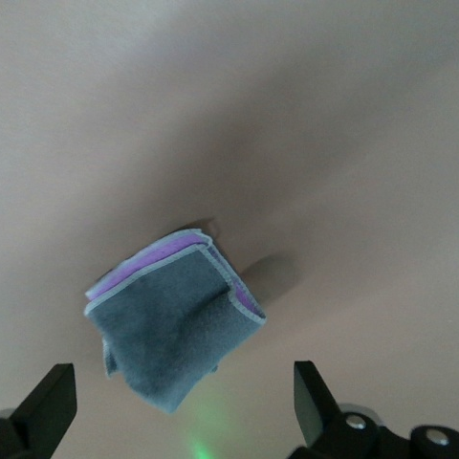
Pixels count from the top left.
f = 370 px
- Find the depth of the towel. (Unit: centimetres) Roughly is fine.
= 31
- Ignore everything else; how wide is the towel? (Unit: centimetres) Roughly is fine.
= 11
